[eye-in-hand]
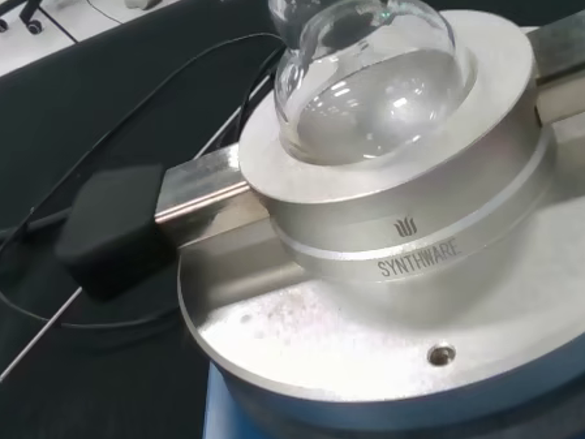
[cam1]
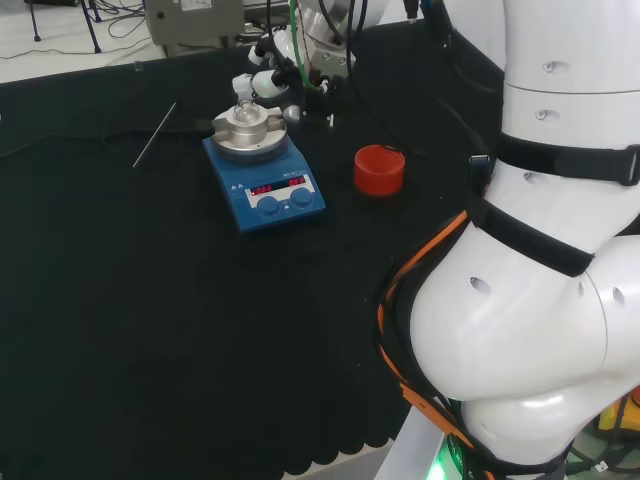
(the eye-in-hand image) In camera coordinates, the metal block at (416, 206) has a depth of 7.0 inches.
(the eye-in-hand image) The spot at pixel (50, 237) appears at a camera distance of 18.8 inches.
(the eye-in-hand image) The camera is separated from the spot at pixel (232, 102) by 20.3 inches.
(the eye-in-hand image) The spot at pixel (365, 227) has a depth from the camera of 7.2 inches.
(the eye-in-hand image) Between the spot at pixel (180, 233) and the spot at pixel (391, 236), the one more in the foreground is the spot at pixel (391, 236).
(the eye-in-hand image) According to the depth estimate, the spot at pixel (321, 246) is 7.7 inches from the camera.
